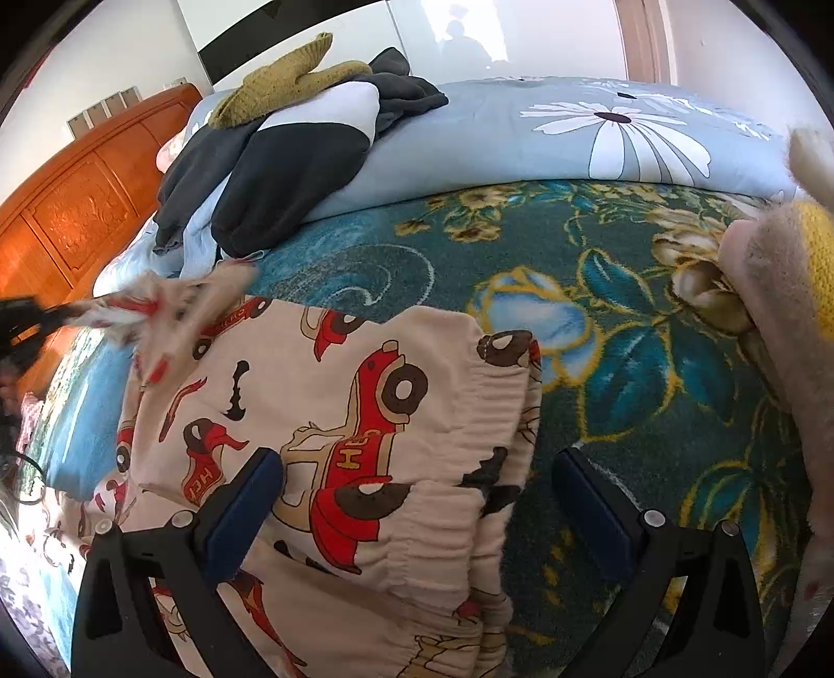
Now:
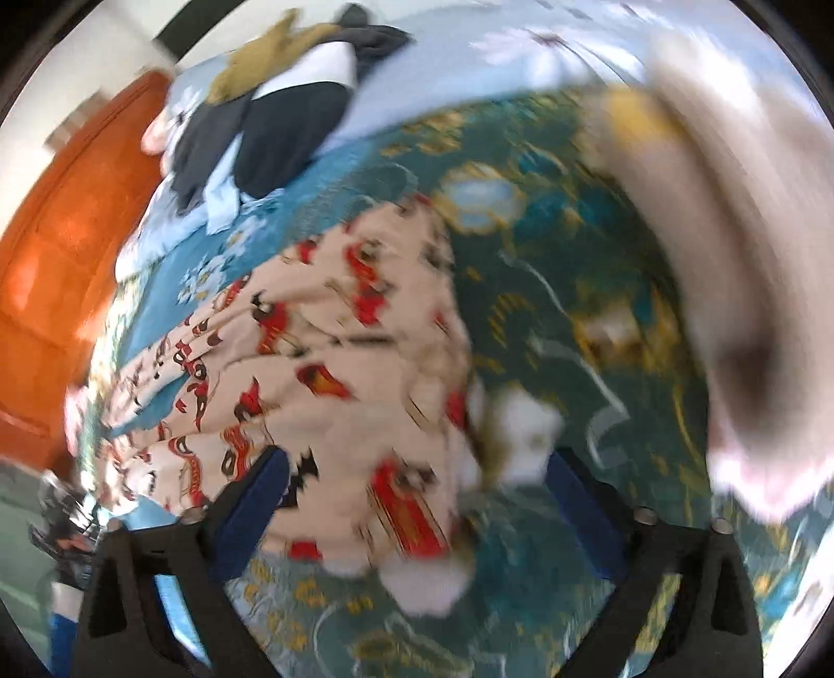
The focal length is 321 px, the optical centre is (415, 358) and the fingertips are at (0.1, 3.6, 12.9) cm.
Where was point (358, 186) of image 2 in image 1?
[353, 270]
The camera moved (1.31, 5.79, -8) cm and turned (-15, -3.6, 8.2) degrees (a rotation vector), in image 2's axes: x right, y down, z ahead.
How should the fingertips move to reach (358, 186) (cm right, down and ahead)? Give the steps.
Same point in image 1: (353, 270)
Lens distortion: too large to triangulate
Depth ~ 28.6 cm
Right of the camera ~ -5.7 cm
Down from the camera ~ -17.3 cm
From the fingertips = (right, down, depth) - fingertips = (-5.7, -17.3, 28.6) - (0.1, 3.6, 12.9) = (-5.8, -20.9, 15.7) cm
Is that point where the fingertips would close? no
